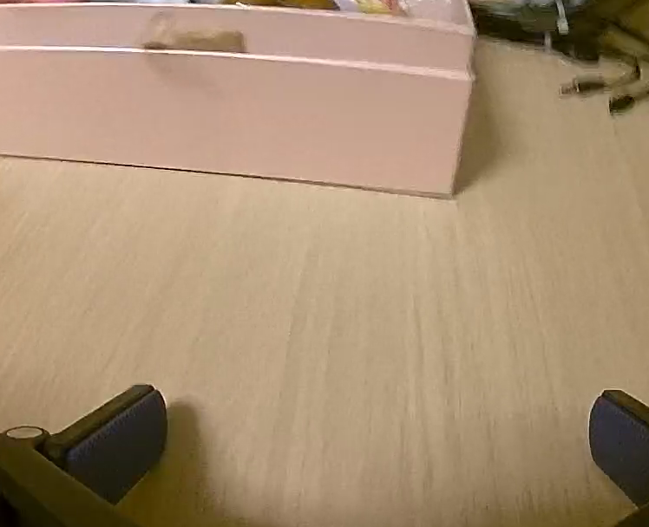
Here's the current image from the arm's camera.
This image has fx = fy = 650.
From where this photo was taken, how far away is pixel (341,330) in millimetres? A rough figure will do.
~187 mm
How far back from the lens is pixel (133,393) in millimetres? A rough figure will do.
~122 mm
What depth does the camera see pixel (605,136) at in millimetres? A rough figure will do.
~300 mm
